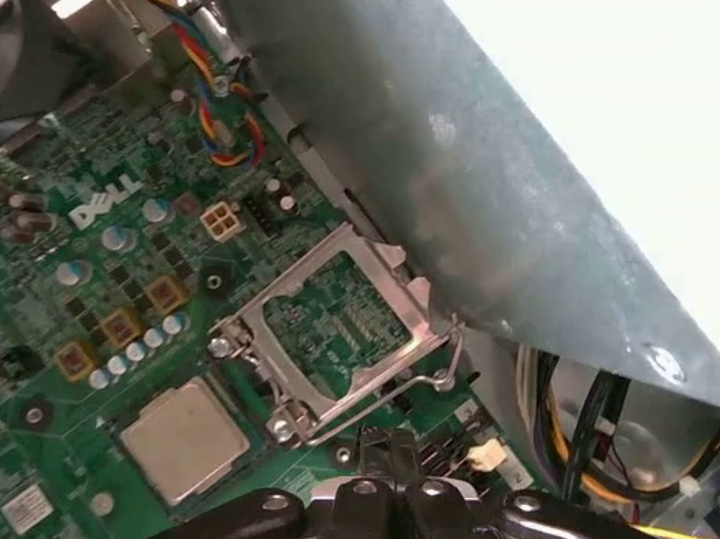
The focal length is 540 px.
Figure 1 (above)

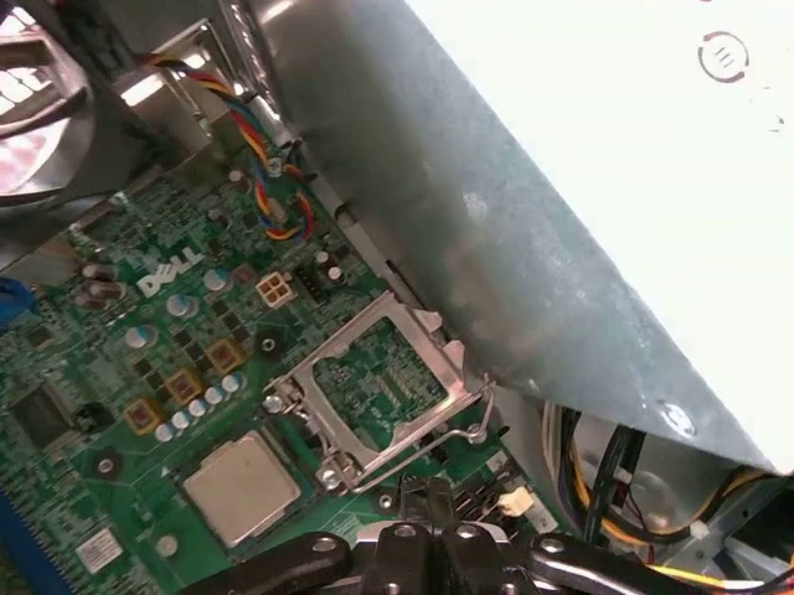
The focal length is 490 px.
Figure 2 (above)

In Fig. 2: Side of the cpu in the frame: left.
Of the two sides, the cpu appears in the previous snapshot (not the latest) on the left.
